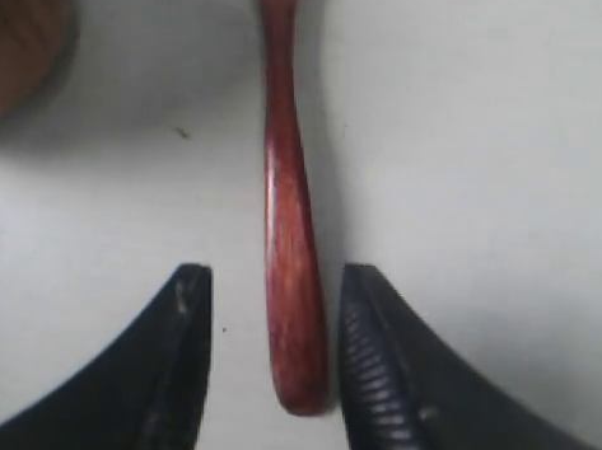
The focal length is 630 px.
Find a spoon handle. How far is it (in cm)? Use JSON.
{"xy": [297, 319], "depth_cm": 15.5}
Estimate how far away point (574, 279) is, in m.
0.17
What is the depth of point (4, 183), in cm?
17.6
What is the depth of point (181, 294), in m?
0.10
